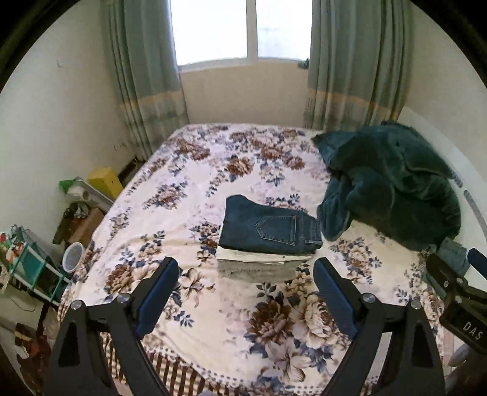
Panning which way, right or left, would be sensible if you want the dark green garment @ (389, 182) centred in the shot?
Right
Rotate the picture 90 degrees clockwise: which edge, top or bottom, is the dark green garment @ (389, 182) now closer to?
Bottom
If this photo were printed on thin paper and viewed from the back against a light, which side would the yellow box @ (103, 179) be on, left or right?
Right
